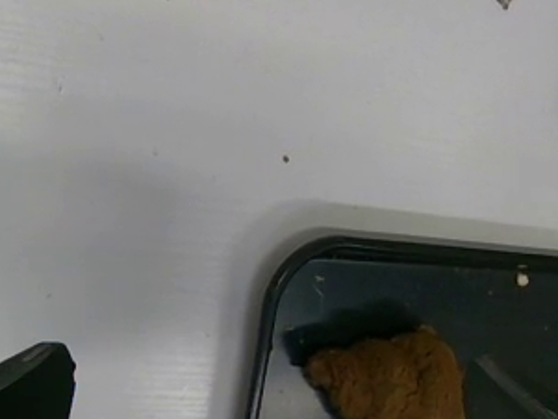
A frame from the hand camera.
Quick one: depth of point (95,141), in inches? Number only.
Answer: 12.3
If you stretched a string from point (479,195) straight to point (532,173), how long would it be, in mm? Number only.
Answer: 39
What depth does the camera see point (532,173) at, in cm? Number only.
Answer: 42.2
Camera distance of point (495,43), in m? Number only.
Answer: 0.393
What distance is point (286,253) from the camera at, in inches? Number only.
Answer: 14.3
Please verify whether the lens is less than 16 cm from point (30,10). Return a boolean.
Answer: False
